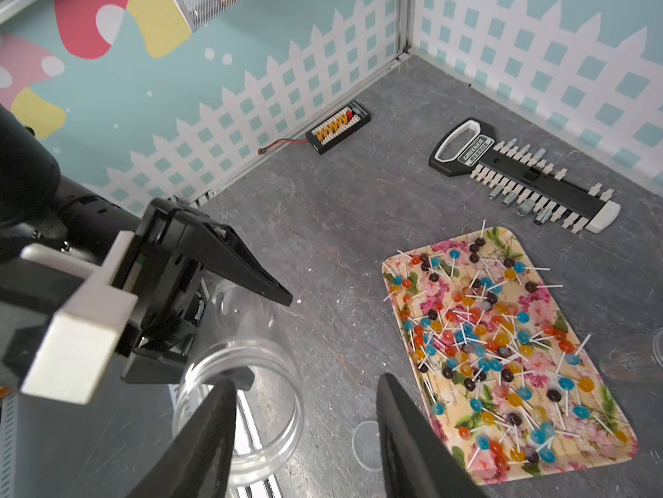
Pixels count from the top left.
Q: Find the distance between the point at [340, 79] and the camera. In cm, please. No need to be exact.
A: 75cm
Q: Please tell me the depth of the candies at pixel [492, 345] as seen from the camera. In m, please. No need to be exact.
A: 0.42m
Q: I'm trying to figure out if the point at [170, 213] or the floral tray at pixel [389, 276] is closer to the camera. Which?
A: the point at [170, 213]
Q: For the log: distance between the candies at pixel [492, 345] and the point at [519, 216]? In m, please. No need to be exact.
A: 0.22m
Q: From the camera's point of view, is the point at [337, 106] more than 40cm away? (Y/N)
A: Y
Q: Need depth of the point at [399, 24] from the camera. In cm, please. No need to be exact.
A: 73cm
